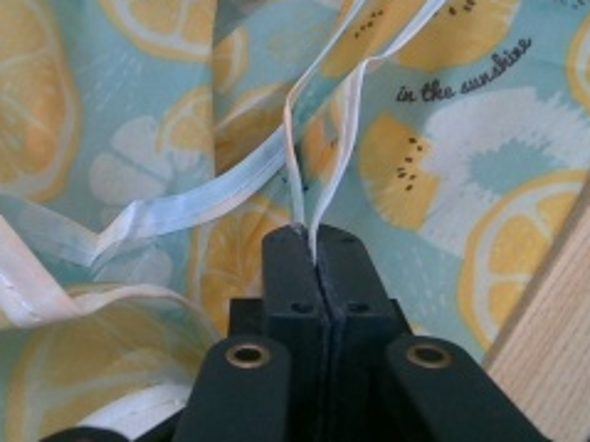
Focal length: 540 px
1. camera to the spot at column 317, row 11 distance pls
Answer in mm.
154 mm
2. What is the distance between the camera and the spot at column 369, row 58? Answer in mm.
141 mm
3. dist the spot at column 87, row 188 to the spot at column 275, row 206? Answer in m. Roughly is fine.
0.04 m
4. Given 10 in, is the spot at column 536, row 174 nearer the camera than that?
yes
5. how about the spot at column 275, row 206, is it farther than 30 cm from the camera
no
